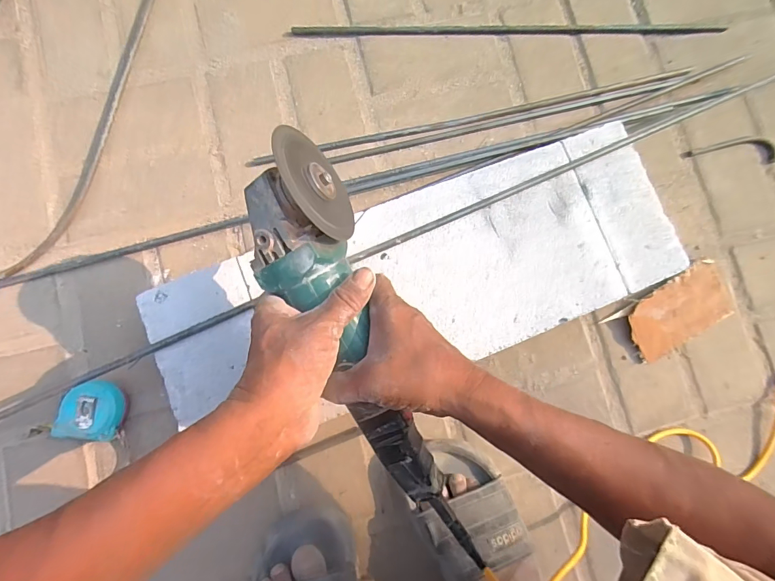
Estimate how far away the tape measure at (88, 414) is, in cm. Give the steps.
Opposite edges: (57, 409), (127, 409)
Real span ≈ 8.2 cm
Apparent span = 127 - 57 = 70 px
Focal length ≈ 400 px
Depth = focal length × real span / apparent span = 400 × 8.2 / 70 = 46.9 cm
